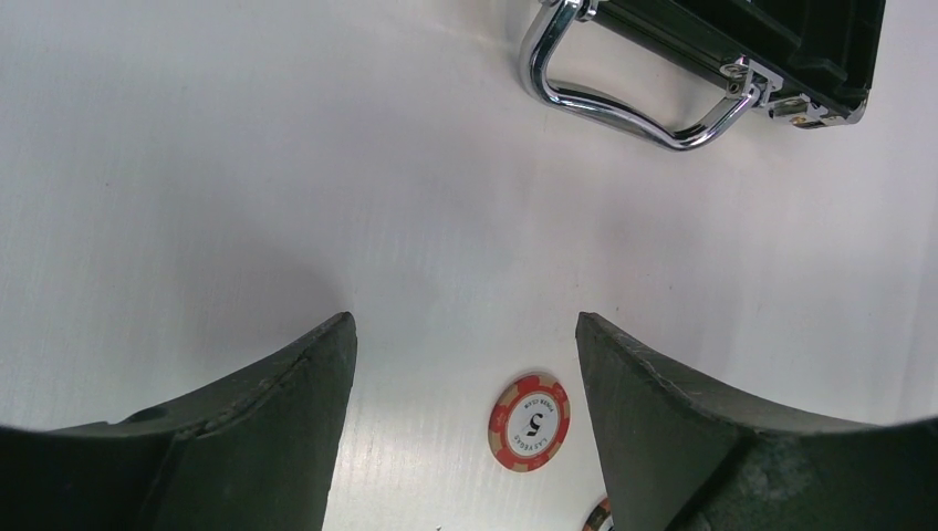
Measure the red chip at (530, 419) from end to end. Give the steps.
True size ~ 4.0 cm
Edges: (507, 466), (552, 377)
Apparent size = sqrt((552 - 507)**2 + (466 - 377)**2) = 100 px
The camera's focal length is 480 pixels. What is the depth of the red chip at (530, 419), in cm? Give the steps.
Distance from the camera = focal length * true size / apparent size = 480 * 4.0 / 100 = 19.2 cm
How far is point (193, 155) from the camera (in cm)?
12.8
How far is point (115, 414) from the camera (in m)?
0.12
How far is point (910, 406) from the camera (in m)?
0.42
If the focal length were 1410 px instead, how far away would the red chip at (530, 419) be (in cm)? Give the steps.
Distance from the camera = focal length * true size / apparent size = 1410 * 4.0 / 100 = 56.4 cm
